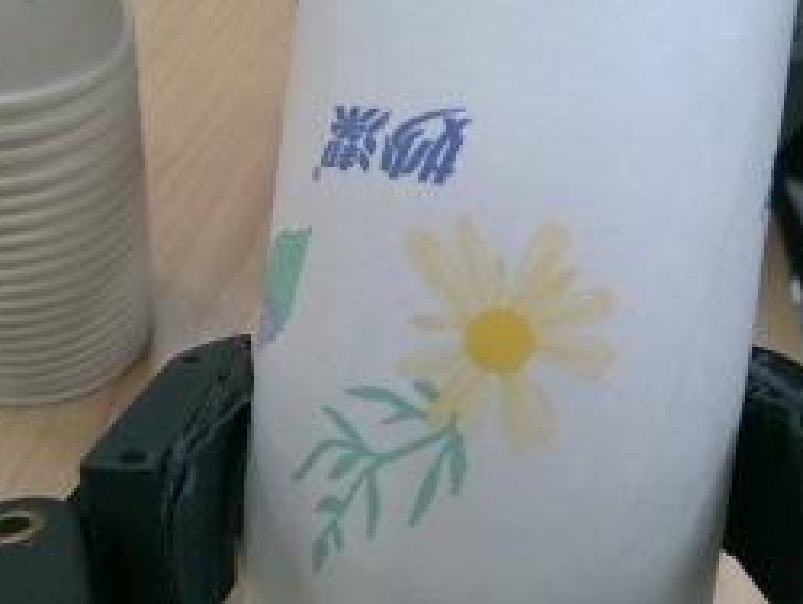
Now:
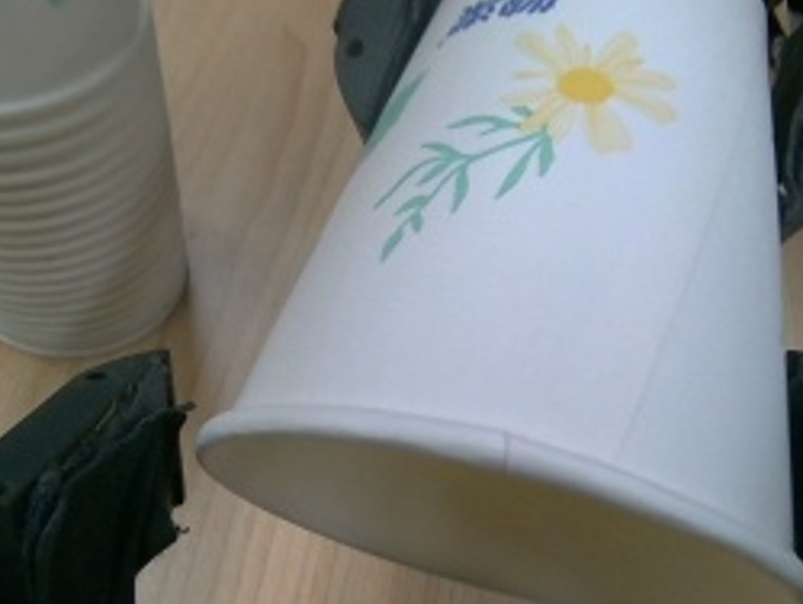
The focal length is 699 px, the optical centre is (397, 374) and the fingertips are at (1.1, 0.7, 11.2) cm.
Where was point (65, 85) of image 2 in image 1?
[36, 86]
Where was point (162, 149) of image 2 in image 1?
[134, 182]
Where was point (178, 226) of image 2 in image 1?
[145, 273]
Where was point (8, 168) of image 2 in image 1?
out of view
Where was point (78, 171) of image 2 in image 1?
[40, 185]
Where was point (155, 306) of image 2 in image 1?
[112, 356]
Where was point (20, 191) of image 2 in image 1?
out of view
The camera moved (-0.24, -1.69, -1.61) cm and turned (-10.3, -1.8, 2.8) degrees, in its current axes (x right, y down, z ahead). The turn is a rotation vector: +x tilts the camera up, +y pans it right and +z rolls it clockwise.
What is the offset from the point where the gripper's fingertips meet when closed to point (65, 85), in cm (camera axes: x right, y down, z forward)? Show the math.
In image 1: (36, 86)
Lens distortion: small
With the camera's turn undone = (36, 86) rotated by (10.3, 1.8, -2.8) degrees = (13, -48)
Disparity in y = -48 - 85 = -133 px
Pixels from centre = -48 - 374 = -422 px
Depth = (focal length * move down - pixels from centre * move ahead) / disparity = (699 * (-1.69) - (-422) * (-1.61)) / (-133) = (-1181.31 - 679.42) / (-133) = -1860.73 / (-133) = 14.0 cm
Right of the camera = (x - centre x) * depth / focal length = (65 - 397) * 14.0 / 699 = -6.6 cm
Down from the camera = (y - centre y) * depth / focal length = (85 - 374) * 14.0 / 699 = -5.8 cm
Offset = (right, down, depth) - fingertips = (-6.6, -5.8, 14.0) - (1.1, 0.7, 11.2) = (-7.7, -6.5, 2.8) cm
Would the fingertips close on that exact spot? no
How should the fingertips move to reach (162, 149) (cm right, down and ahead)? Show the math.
In image 1: (134, 182)
Lens distortion: small
With the camera's turn undone = (134, 182) rotated by (10.3, 1.8, -2.8) degrees = (129, 55)
Disparity in y = 55 - 149 = -94 px
Pixels from centre = 55 - 374 = -319 px
Depth = (focal length * move down - pixels from centre * move ahead) / disparity = (699 * (-1.69) - (-319) * (-1.61)) / (-94) = (-1181.31 - 513.59) / (-94) = -1694.9 / (-94) = 18.0 cm
Right of the camera = (x - centre x) * depth / focal length = (162 - 397) * 18.0 / 699 = -6.1 cm
Down from the camera = (y - centre y) * depth / focal length = (149 - 374) * 18.0 / 699 = -5.8 cm
Offset = (right, down, depth) - fingertips = (-6.1, -5.8, 18.0) - (1.1, 0.7, 11.2) = (-7.2, -6.5, 6.8) cm
Would the fingertips close on that exact spot? no
